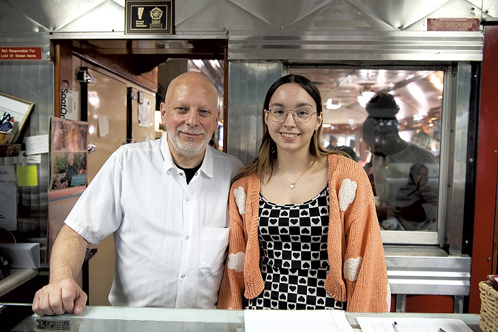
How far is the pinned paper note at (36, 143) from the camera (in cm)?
247.7
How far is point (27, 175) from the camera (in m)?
2.500
